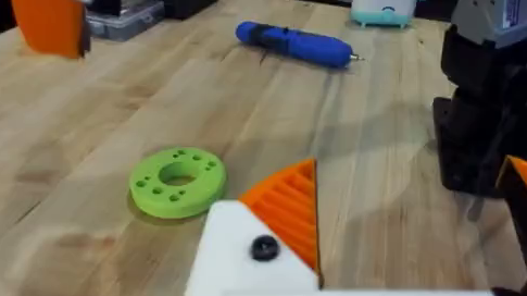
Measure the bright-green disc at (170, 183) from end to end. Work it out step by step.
Actual span: about 8.5 cm
Edges: (129, 183), (224, 183)
Span in the image = 224 - 129 = 95 px
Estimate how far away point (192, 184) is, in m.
0.372
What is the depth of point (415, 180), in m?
0.440
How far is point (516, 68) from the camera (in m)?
0.407
